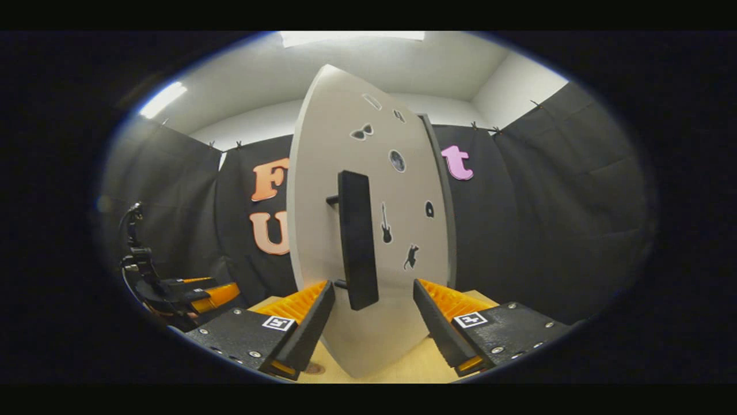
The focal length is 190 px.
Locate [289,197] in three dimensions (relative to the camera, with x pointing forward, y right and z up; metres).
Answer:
(0.134, -0.063, 0.013)

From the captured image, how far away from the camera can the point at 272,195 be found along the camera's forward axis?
103.3 cm

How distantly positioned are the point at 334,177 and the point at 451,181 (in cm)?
109.2

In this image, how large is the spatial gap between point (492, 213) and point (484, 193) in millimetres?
155

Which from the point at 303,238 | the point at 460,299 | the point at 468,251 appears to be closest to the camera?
the point at 460,299

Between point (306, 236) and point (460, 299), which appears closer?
point (460, 299)

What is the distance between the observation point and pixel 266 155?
107.1 centimetres

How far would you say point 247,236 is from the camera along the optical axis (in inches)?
39.07

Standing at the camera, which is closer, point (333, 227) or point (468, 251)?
point (333, 227)

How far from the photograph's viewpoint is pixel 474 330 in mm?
53

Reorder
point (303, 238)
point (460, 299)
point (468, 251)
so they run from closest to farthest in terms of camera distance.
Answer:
1. point (460, 299)
2. point (303, 238)
3. point (468, 251)

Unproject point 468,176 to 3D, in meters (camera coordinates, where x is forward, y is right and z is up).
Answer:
(1.082, 0.671, 0.277)

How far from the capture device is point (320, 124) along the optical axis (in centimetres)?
16.4

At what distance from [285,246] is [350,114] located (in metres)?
0.994

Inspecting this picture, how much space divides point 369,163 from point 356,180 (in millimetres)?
65

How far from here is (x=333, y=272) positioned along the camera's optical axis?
14.5 centimetres

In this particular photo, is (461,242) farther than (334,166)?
Yes

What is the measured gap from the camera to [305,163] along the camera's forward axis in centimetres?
14.4

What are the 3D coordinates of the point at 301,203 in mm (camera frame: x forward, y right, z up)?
(136, -53, 8)

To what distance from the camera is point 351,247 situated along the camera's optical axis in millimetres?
138

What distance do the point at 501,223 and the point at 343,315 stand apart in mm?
1214

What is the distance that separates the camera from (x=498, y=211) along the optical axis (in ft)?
3.245

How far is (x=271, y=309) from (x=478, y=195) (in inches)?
48.96
